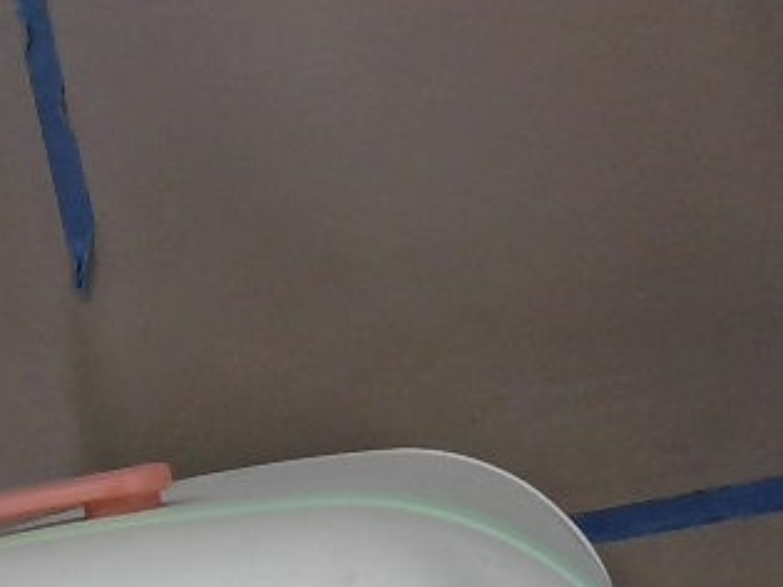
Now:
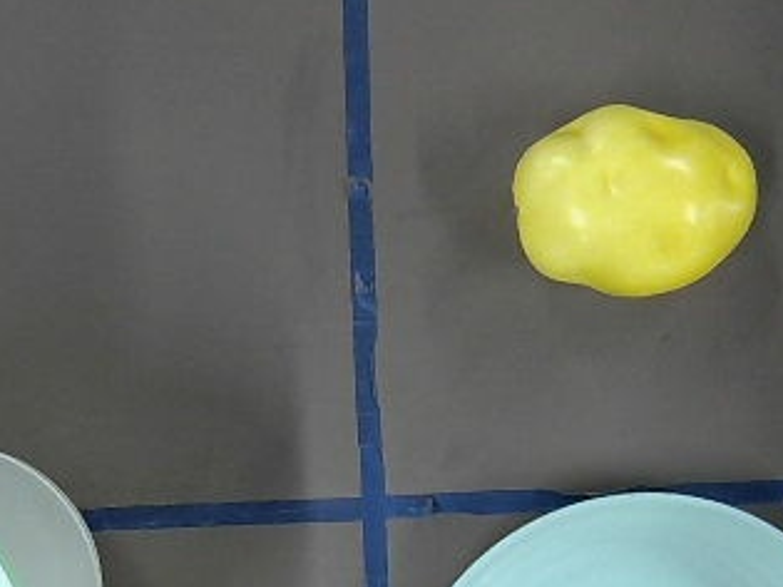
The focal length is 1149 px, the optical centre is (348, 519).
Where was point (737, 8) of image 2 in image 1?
out of view
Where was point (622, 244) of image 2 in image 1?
out of view
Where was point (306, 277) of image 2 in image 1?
out of view
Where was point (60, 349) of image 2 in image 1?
[495, 297]
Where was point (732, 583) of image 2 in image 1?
out of view
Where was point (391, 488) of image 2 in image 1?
out of view
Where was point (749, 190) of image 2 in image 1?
out of view
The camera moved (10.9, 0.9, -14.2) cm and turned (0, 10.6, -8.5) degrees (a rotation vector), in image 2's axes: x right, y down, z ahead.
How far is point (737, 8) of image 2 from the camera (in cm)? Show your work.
In image 1: out of view, so can't triangulate
Depth by eye ≈ 46.1 cm
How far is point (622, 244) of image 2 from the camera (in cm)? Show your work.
In image 1: out of view, so can't triangulate
Depth by eye ≈ 43.3 cm
